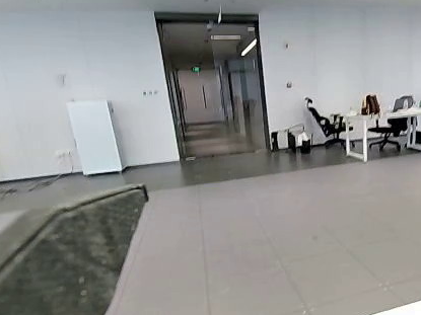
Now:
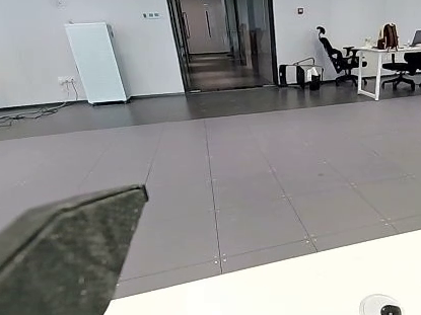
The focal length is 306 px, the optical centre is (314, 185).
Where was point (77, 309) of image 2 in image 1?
on the gripper
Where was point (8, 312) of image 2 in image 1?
on the gripper
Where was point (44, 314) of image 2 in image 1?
on the gripper
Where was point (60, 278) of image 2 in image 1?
on the gripper
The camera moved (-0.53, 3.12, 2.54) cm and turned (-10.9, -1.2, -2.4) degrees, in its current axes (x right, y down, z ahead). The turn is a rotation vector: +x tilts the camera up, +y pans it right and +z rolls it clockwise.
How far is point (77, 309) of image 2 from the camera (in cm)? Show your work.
In image 1: it moves with the camera, so can't triangulate
Estimated depth ≈ 6.6 cm
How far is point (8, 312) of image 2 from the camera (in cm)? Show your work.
In image 1: it moves with the camera, so can't triangulate
Estimated depth ≈ 5.0 cm
